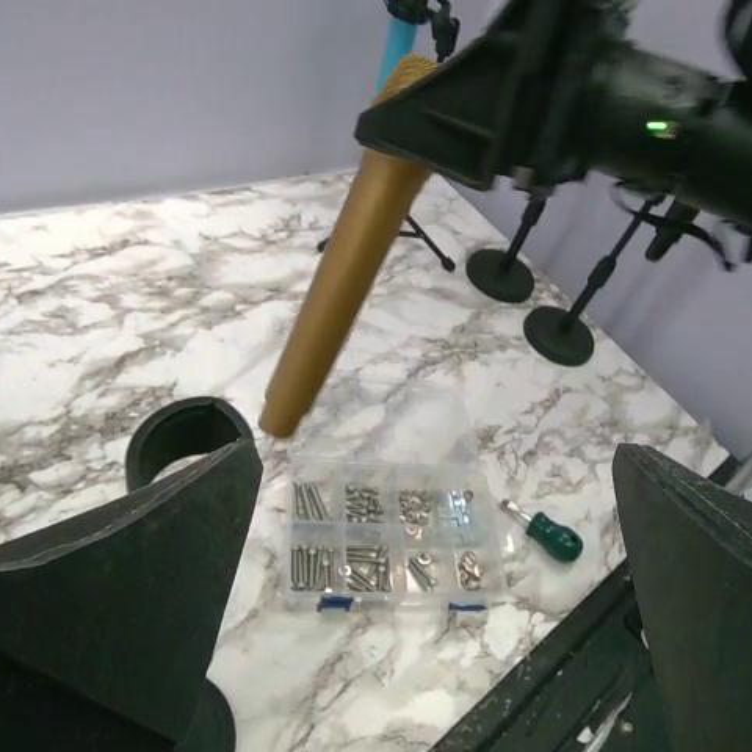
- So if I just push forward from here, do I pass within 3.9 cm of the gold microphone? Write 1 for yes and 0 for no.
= 0
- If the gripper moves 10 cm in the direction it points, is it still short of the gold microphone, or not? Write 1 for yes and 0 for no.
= 1
